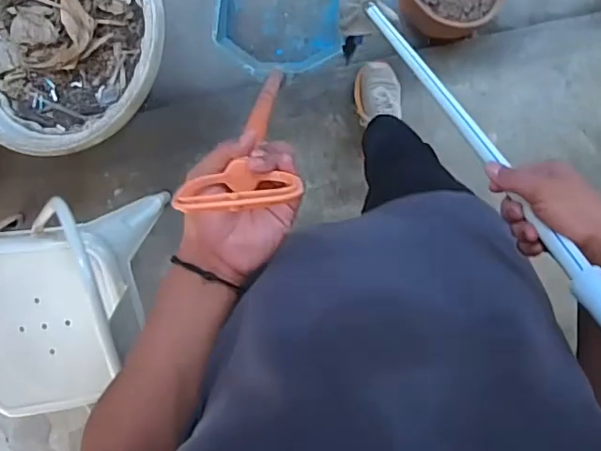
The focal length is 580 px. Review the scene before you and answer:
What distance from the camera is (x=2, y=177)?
4.560 ft

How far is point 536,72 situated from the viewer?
4.594ft

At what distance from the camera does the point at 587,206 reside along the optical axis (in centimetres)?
42.0

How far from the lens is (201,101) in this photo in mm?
1492

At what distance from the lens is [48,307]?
3.296 ft

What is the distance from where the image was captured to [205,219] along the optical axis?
1.509 ft

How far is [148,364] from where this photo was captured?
0.437 meters
